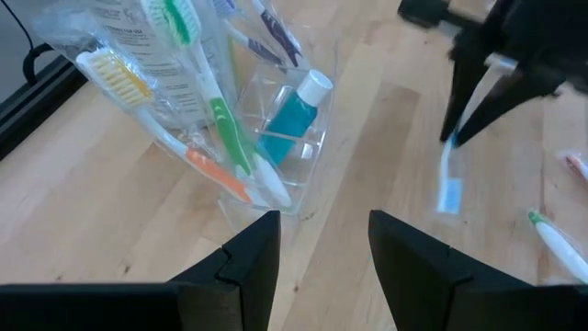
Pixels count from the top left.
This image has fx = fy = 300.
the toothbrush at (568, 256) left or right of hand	Right
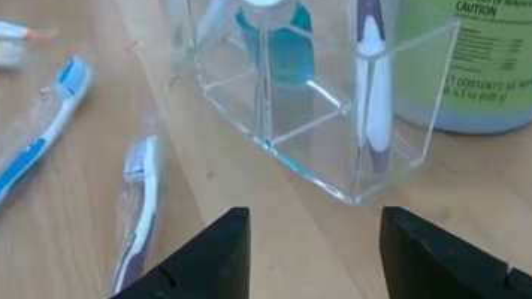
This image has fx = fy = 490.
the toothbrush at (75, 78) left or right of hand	Left
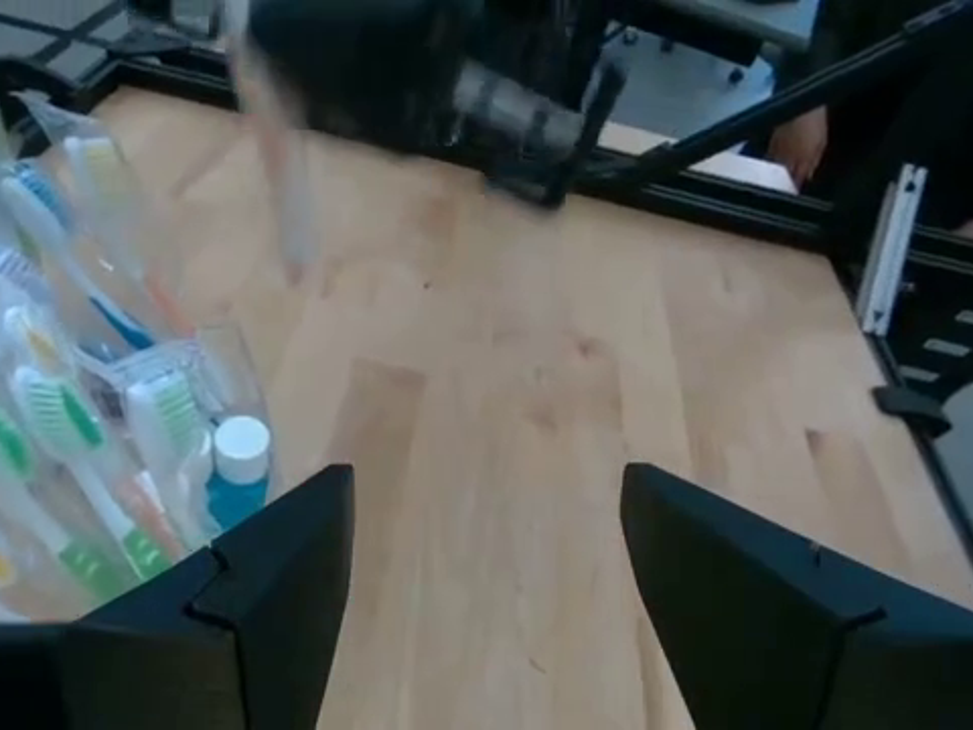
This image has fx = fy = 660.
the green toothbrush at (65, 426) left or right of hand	Left
